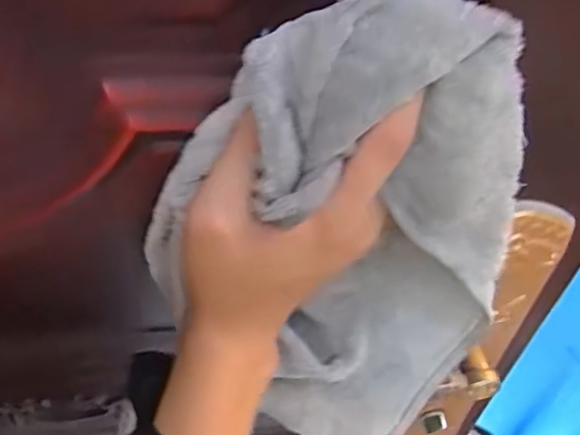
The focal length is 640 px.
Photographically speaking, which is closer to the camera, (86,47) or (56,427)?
(86,47)

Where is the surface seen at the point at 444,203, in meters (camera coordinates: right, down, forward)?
(0.064, -0.006, 0.265)

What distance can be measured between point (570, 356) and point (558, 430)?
0.617ft

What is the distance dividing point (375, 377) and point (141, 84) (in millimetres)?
240

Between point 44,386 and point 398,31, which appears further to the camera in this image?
point 44,386

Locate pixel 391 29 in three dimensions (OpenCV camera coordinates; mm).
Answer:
(35, -64, 221)

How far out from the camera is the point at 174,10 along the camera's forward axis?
253mm

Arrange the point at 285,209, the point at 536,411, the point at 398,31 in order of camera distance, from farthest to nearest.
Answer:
the point at 536,411 → the point at 285,209 → the point at 398,31

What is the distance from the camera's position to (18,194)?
0.314m

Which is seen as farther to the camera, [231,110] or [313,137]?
[231,110]

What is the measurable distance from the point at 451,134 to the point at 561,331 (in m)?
0.804

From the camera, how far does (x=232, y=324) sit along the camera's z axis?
11.15 inches

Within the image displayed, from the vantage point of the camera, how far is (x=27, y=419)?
503 mm

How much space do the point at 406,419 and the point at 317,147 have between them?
22.4 cm

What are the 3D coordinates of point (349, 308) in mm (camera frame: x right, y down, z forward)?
(31, 48, 340)

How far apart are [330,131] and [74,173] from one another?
0.443 feet

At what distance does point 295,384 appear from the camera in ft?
1.198

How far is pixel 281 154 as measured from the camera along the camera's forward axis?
238 millimetres

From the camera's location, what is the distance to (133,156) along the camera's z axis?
0.297 m

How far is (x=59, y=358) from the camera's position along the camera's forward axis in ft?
1.445

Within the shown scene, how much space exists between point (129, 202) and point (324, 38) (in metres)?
0.145

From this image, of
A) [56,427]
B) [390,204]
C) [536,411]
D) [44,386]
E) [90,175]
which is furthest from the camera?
[536,411]

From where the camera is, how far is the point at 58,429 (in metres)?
0.529
